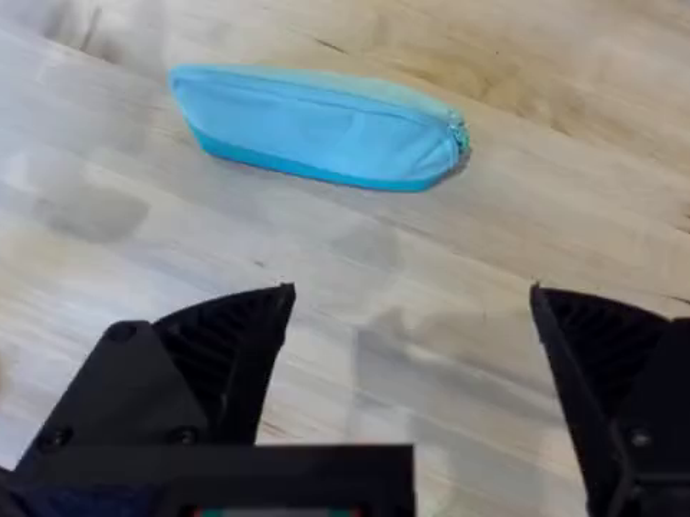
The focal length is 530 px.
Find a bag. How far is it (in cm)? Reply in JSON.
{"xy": [318, 125], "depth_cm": 40.6}
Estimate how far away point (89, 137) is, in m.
0.479
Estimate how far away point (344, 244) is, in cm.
47.0
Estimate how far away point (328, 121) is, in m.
0.402
